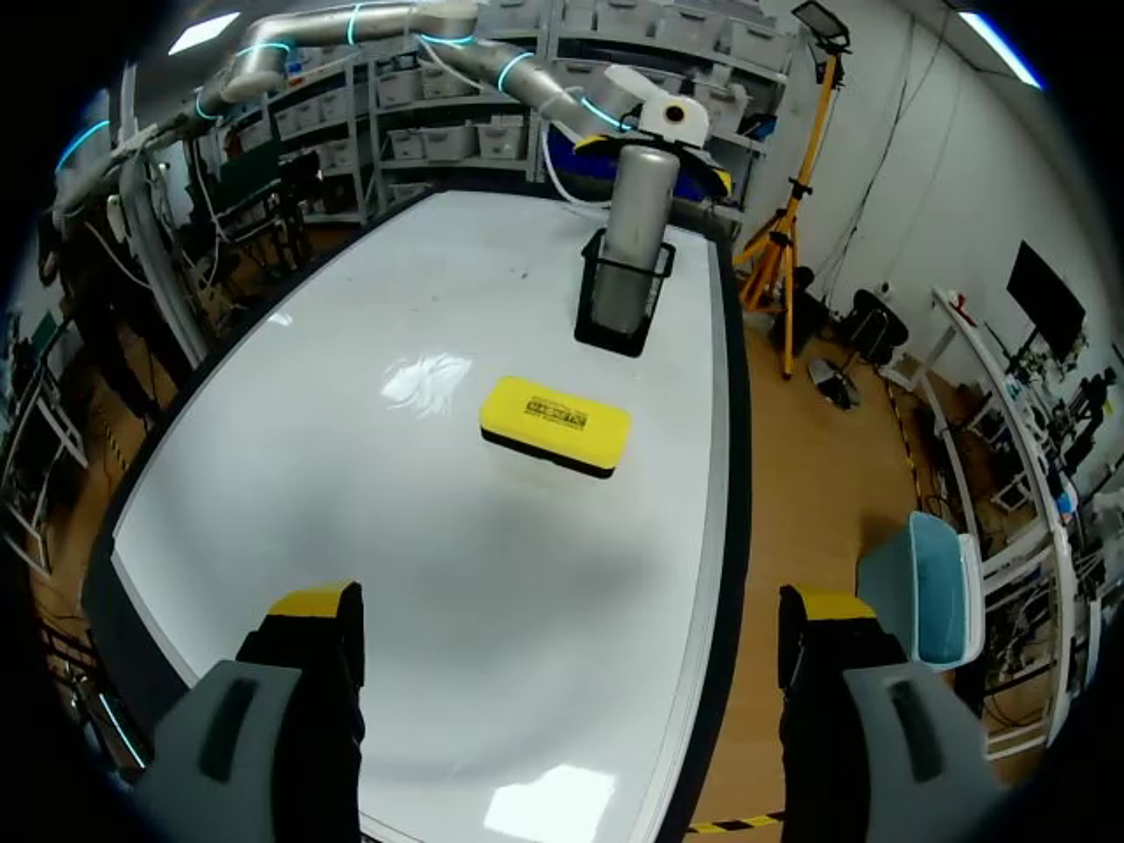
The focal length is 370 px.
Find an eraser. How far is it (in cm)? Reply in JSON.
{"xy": [552, 425], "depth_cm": 27.2}
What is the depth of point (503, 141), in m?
1.59
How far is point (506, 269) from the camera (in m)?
0.45
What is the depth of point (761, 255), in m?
1.76
